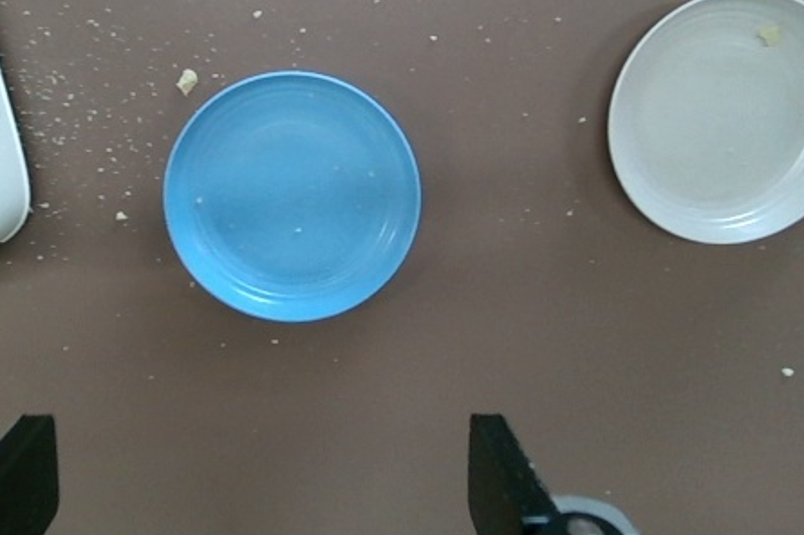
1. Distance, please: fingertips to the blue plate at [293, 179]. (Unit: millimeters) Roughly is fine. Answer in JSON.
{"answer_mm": 394}
